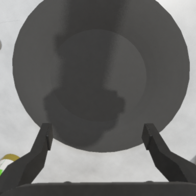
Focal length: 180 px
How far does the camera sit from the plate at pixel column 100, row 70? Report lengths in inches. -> 10.1in.
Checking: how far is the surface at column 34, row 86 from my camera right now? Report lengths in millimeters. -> 268mm.
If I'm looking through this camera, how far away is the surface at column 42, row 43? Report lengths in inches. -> 9.5in.
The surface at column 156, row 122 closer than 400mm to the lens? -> Yes.
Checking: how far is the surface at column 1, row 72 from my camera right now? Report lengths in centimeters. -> 27.6cm.
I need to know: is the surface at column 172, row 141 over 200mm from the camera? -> Yes.
